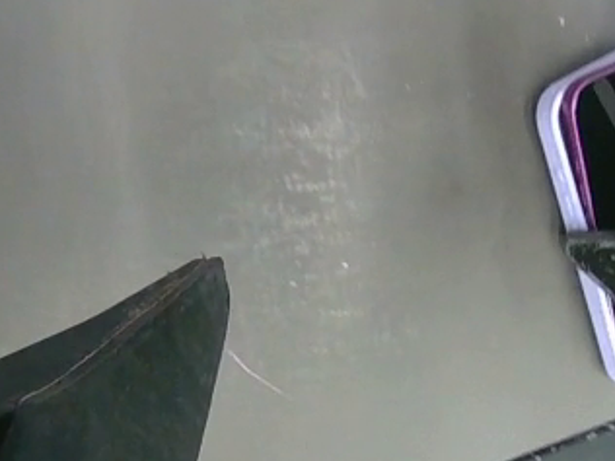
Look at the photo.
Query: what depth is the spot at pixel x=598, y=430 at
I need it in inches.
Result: Depth: 13.9 inches.
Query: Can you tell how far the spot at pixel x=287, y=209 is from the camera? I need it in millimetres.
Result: It's 274 millimetres away.
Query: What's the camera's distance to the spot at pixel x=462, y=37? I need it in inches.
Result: Its depth is about 11.4 inches.
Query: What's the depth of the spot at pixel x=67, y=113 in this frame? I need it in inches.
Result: I'd estimate 9.5 inches.
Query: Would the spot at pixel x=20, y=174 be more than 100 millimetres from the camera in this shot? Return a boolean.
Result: True
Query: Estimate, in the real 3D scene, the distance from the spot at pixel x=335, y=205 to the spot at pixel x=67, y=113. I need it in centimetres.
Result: Around 9.6 centimetres, point to point.
